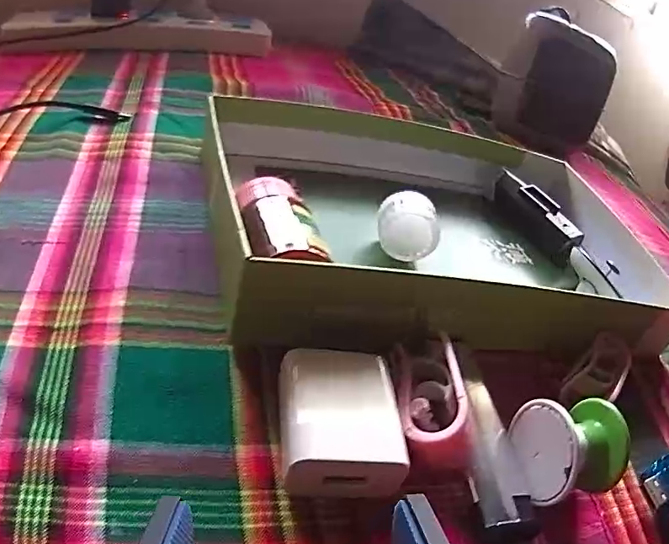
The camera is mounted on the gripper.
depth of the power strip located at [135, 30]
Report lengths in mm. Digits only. 415
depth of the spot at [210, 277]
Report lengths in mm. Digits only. 194
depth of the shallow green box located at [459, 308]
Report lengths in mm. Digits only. 182
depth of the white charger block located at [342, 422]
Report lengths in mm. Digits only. 134
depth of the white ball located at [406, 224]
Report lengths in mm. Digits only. 223
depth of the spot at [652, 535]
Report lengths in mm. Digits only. 154
